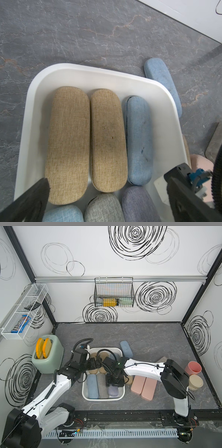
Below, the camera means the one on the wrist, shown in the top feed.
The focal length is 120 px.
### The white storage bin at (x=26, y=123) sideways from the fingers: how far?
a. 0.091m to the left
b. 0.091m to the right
a. 0.091m to the left

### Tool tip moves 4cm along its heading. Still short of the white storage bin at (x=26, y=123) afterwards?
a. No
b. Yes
b. Yes

